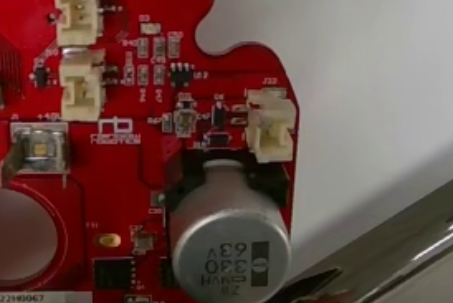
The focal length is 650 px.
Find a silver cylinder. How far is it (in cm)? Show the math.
Location: (227, 242)
Edge pixels: (184, 199), (275, 290)
Apparent size = √((275 - 184)² + (290 - 199)²) = 129 px
True size ≈ 1.9 cm
Depth = focal length × true size / apparent size = 650 × 1.9 / 129 = 9.6 cm
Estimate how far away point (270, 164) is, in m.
0.098
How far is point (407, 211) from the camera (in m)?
0.138
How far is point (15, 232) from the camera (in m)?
0.103
